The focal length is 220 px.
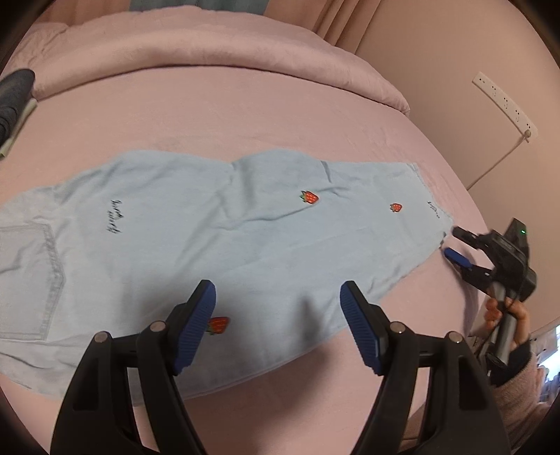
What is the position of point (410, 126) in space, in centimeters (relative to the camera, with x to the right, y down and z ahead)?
(42.8, -34.3, 57.2)

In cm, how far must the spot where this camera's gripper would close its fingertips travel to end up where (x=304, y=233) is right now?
4.6

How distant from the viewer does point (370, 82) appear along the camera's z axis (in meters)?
0.520

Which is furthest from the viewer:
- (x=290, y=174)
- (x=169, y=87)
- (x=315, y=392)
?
(x=169, y=87)

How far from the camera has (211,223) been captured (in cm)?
13.9

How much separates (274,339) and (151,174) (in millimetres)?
144

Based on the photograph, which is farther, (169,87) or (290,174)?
(169,87)

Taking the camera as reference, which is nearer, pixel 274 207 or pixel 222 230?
pixel 222 230

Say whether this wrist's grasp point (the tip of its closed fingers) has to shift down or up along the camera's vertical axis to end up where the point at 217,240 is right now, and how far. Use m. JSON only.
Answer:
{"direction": "up", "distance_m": 0.028}

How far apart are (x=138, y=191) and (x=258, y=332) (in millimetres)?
125

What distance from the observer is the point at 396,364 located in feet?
0.166

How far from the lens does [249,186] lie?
16.7 cm

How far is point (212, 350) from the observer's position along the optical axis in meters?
0.100

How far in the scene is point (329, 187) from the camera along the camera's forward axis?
0.200 metres

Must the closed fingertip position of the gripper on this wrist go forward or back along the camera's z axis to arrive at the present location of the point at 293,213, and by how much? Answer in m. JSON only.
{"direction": "forward", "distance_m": 0.036}

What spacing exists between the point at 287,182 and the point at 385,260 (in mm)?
108

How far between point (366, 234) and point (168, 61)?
44.7 cm

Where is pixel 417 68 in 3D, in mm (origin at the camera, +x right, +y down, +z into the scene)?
(744, -880, 762)

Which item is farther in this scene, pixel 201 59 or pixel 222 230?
pixel 201 59

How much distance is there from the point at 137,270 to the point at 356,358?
0.147 m

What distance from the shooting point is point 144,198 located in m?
0.129

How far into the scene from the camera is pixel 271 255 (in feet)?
0.461

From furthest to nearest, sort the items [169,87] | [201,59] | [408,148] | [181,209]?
[408,148] → [201,59] → [169,87] → [181,209]

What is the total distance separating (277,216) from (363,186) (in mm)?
118

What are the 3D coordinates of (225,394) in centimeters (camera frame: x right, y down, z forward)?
(-2.9, 8.7, 8.8)

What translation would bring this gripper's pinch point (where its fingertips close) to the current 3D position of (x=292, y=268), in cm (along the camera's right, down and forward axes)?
(0.8, -0.9, 1.0)

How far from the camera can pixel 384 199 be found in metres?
0.226
